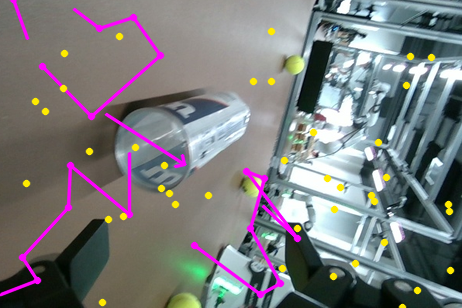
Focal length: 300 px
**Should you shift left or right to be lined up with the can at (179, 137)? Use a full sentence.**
In this image, the can at (179, 137) sits on the gripper's left.

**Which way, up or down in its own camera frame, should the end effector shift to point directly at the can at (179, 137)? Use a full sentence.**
In my own camera frame, to point at the can at (179, 137) I have to go up.

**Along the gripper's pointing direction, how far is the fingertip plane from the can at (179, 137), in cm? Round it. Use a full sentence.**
Moving straight along its axis, the tool tip reaches the level of the can at (179, 137) after 10 cm.

